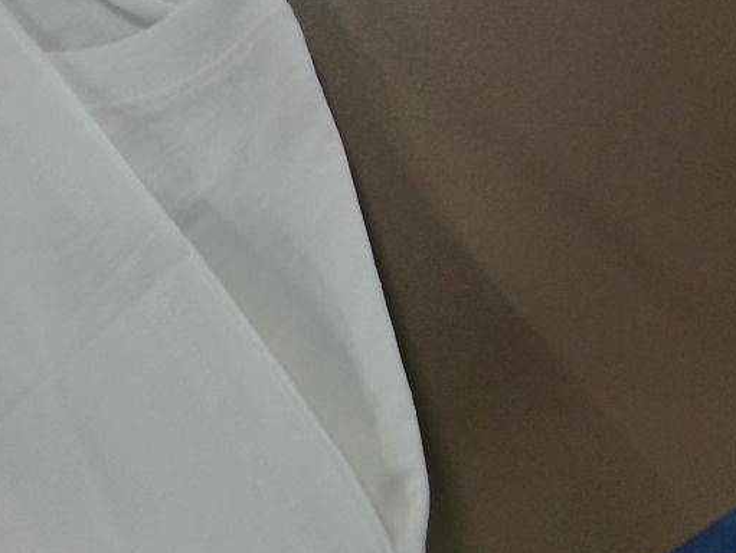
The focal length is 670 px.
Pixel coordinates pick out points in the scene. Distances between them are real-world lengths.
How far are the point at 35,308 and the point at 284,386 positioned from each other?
3.62 inches

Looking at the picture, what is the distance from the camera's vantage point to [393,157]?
0.659 feet

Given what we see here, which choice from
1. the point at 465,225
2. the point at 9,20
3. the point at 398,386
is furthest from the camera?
the point at 9,20

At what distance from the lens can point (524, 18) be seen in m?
0.196

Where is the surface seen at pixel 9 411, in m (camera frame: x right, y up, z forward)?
(-0.119, -0.045, 0.216)

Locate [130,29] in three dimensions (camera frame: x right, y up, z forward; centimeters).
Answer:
(-7.8, 8.1, 21.5)

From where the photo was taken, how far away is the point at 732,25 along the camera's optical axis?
0.186m

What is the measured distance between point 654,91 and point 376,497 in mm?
134

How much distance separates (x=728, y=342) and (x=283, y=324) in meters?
0.123

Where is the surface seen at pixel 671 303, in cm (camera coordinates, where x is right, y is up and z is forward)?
(8.3, -0.7, 18.6)

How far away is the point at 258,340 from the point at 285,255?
27 millimetres

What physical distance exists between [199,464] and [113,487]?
32mm

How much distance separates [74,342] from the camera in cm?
21.3

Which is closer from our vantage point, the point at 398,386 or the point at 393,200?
the point at 398,386

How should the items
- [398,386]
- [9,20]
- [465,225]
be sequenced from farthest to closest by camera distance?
[9,20], [465,225], [398,386]

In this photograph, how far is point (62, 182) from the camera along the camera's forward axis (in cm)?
21.6

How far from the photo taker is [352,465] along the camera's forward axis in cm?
17.4

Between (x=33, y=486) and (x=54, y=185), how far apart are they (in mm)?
99

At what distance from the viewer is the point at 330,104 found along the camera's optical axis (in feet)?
0.670

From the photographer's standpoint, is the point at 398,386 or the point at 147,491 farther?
the point at 147,491

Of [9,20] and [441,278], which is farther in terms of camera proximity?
[9,20]

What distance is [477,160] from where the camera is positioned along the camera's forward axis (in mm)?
197

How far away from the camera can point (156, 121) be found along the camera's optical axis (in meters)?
0.212
